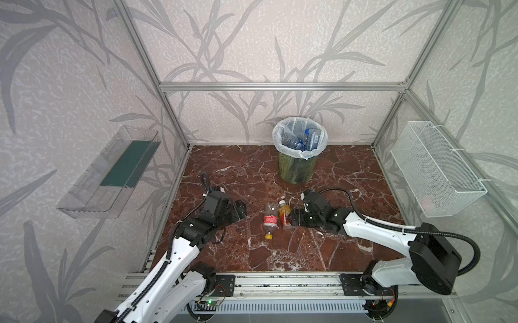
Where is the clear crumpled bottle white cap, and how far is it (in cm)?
(288, 139), 97.8 cm
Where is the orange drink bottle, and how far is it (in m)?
(284, 209), 0.898 m
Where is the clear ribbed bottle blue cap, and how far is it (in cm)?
(313, 135), 91.3 cm
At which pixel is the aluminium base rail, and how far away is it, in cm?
(228, 292), 73.3 cm
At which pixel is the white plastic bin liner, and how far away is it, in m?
(299, 123), 0.988 m
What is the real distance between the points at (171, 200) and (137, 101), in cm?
49.2
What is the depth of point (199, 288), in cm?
61.6
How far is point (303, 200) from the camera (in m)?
0.697
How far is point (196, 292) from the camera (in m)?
0.611
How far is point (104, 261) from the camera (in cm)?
67.6
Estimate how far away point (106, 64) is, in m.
0.688
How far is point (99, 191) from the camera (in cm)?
65.3
